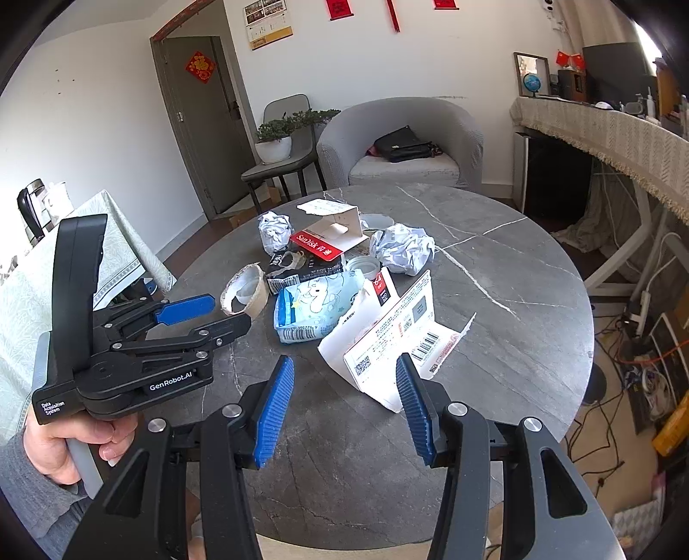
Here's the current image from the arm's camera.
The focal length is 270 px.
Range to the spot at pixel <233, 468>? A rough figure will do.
5 centimetres.
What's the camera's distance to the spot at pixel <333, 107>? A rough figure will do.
138 centimetres.
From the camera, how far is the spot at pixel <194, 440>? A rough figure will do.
6 centimetres.
